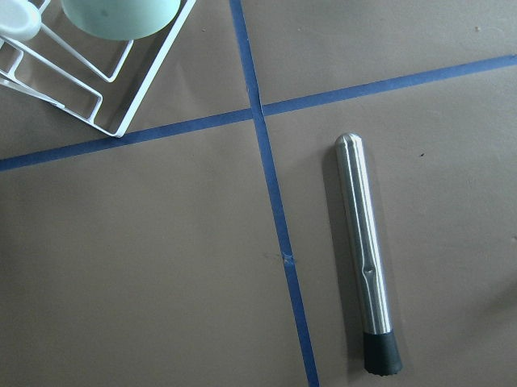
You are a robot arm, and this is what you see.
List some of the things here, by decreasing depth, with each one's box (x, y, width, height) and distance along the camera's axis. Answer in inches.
white wire dish rack: [0, 0, 195, 137], 12.9 in
silver metal muddler: [335, 134, 67, 242], 12.6 in
white plastic cup: [0, 0, 41, 41], 6.7 in

